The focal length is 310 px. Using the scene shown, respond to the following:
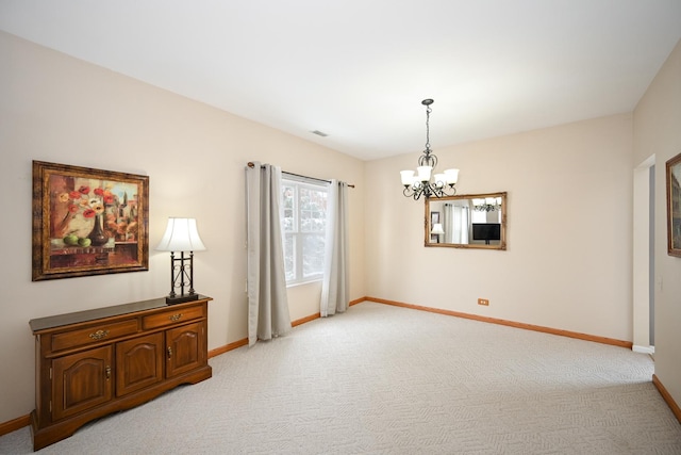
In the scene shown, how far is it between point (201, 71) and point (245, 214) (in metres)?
1.60

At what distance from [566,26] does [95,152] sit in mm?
3652

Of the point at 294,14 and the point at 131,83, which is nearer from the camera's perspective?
the point at 294,14

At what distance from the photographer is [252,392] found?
2.63 meters

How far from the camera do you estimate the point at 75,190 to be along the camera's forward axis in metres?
2.42

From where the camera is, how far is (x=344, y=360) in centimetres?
327

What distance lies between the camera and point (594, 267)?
3.76 m

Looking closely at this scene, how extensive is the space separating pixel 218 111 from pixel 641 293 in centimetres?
519

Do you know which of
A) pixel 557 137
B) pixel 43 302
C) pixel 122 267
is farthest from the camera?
pixel 557 137

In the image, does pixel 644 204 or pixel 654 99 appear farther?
pixel 644 204

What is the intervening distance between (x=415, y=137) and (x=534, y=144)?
1.58 metres

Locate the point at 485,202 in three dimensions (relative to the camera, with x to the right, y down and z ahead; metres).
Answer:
(2.15, -0.36, 4.54)

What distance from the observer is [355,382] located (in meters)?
2.82

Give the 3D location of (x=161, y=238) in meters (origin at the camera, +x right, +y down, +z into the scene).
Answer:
(-1.73, 0.10, 2.96)

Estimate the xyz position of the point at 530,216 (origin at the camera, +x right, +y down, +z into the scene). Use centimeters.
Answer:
(259, -15, 418)

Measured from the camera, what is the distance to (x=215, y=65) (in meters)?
2.54

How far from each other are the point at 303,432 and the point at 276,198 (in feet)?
8.36

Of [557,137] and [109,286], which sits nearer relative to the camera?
[109,286]

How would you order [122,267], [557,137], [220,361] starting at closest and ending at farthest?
[122,267]
[220,361]
[557,137]

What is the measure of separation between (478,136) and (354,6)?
321 centimetres

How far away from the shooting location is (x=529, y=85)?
9.46 ft

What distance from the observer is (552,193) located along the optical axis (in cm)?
402

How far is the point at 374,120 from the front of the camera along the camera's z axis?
3783 millimetres
